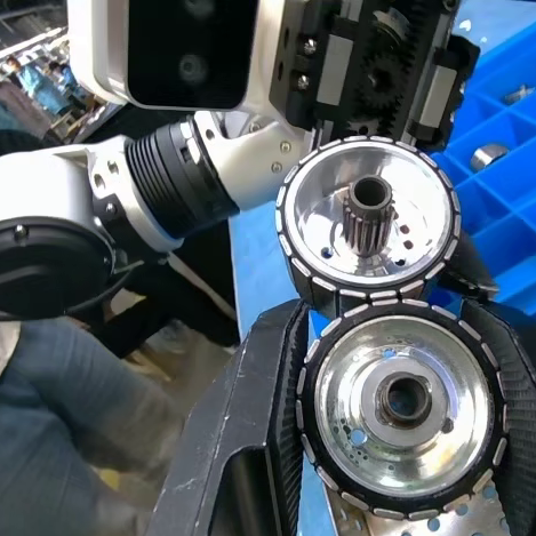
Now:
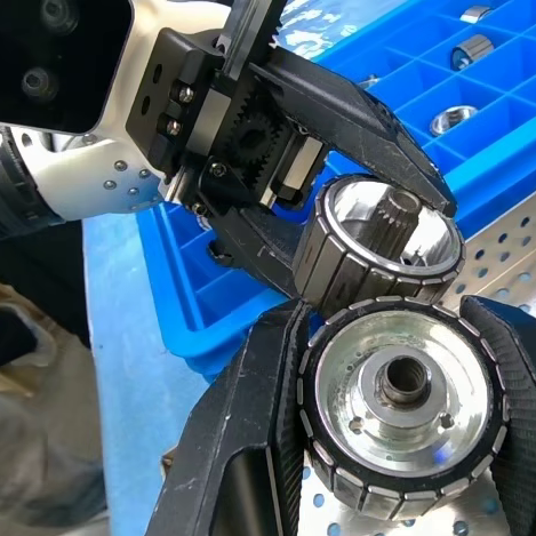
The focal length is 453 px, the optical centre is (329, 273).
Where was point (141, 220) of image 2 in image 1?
hidden
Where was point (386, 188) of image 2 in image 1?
moved
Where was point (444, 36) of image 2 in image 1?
out of view
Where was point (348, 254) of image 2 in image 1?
moved
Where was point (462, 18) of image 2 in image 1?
out of view
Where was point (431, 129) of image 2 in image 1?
out of view
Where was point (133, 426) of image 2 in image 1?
hidden
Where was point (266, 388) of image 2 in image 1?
on the gripper
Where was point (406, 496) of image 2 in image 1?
on the gripper
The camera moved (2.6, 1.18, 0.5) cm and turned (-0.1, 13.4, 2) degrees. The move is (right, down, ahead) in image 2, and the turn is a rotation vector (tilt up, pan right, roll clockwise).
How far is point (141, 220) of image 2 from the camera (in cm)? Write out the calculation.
Match in image 1: hidden, so can't triangulate
Depth ≈ 27.5 cm
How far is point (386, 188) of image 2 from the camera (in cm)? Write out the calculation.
Match in image 1: it moved, so can't triangulate
Depth ≈ 11.0 cm
